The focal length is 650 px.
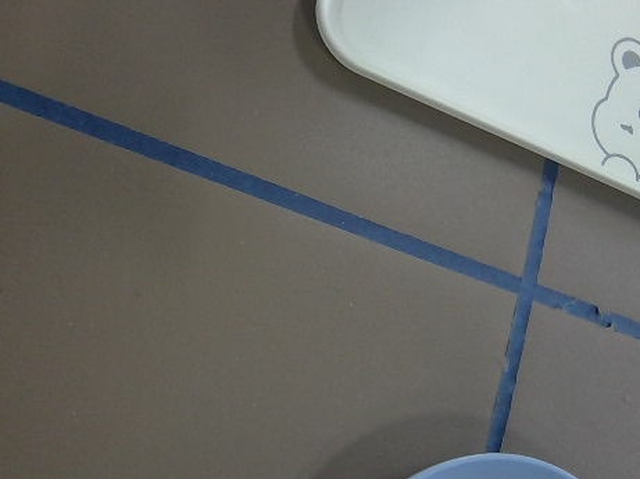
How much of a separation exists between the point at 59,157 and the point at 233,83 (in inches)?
3.56

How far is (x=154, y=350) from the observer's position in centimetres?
29.1

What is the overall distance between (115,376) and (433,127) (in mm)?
208

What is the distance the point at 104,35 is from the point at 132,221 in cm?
8.9

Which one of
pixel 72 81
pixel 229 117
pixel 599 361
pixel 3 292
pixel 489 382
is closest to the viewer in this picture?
pixel 3 292

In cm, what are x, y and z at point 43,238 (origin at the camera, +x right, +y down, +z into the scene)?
(-12.1, -0.1, 28.3)

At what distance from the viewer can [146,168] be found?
301 millimetres

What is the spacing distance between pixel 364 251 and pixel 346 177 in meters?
0.040

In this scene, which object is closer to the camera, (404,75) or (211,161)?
(211,161)

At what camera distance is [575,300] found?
1.213ft

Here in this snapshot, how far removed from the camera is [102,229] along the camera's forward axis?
11.45 inches

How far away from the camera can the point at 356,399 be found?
12.56 inches

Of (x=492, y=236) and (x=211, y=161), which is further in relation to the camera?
(x=492, y=236)

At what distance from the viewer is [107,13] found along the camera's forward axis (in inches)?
12.00

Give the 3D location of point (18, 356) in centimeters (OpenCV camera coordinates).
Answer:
(-12.8, 5.0, 27.3)

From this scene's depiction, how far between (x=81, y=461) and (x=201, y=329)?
0.076 metres

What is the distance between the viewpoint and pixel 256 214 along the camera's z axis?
315mm

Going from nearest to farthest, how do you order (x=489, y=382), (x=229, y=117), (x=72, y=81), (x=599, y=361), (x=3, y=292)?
(x=3, y=292)
(x=72, y=81)
(x=229, y=117)
(x=489, y=382)
(x=599, y=361)

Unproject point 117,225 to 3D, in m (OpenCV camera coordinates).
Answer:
(-0.092, -0.006, 0.293)

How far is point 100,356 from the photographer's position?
0.284 m

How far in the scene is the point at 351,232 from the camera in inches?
13.00

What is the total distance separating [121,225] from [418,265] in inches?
5.95

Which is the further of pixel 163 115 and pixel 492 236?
pixel 492 236
